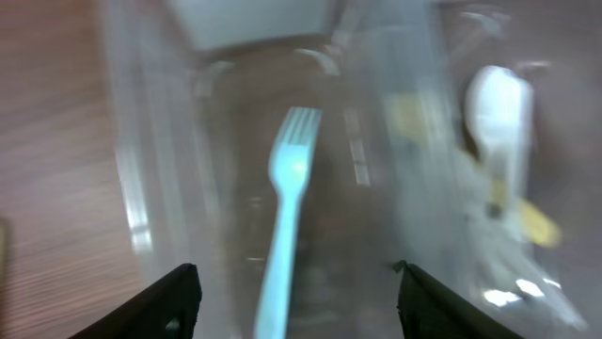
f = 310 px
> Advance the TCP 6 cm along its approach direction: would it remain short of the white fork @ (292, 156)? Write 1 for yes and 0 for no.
1
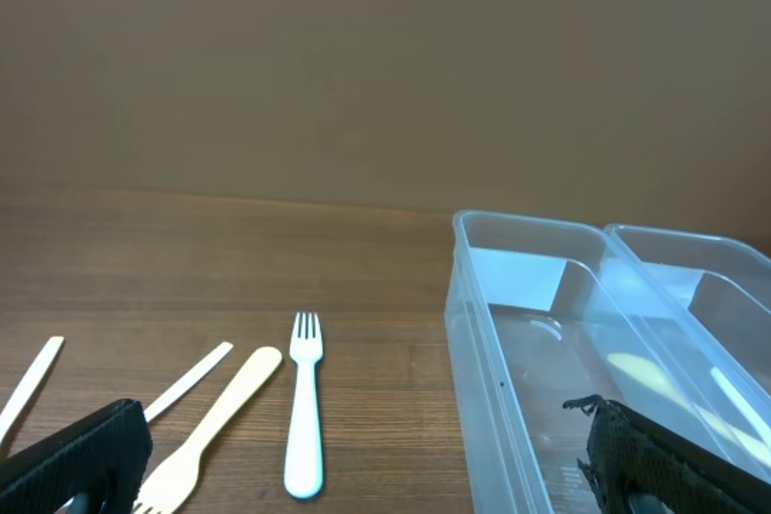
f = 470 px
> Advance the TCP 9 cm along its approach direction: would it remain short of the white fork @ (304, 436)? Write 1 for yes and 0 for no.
1
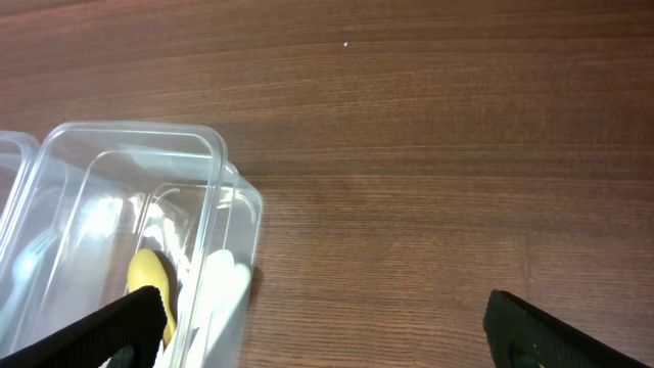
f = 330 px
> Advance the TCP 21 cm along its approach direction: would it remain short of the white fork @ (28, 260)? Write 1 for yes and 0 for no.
0
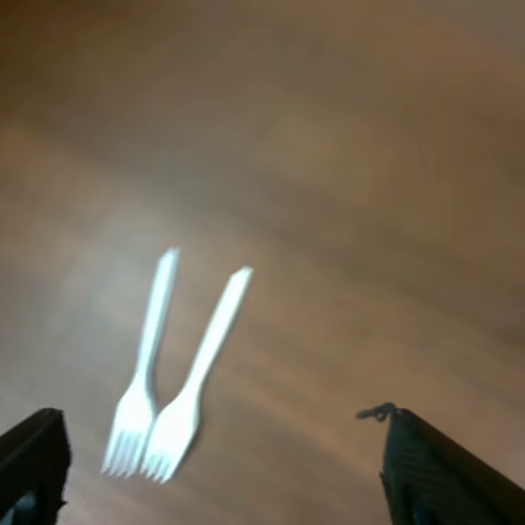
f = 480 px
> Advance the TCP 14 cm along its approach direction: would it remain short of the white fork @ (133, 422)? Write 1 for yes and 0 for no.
1
